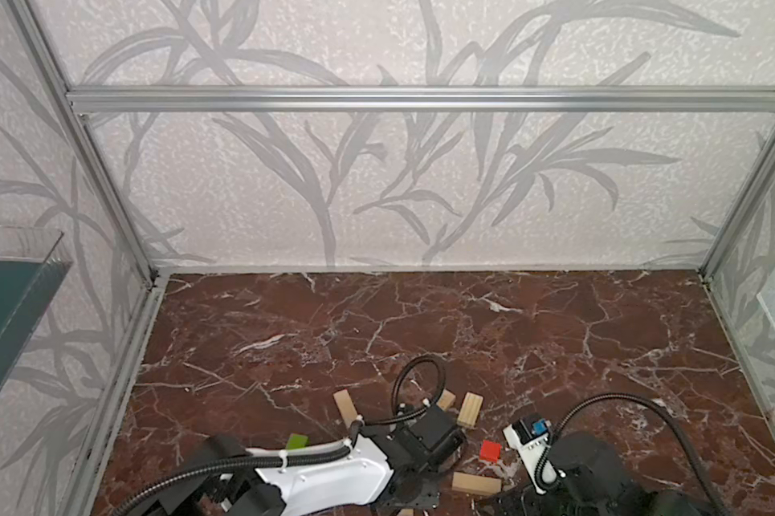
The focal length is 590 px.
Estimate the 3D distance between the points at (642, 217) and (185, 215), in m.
0.917
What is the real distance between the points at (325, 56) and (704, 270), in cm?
89.5
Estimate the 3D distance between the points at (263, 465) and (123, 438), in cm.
59.6
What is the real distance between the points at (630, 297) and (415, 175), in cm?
50.3
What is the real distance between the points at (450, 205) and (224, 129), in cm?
44.1
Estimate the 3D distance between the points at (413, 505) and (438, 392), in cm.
17.4
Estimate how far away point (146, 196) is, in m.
1.135
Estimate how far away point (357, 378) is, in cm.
107.5
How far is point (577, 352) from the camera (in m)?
1.116
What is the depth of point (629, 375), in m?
1.078
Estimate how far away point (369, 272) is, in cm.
124.7
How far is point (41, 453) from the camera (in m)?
0.936
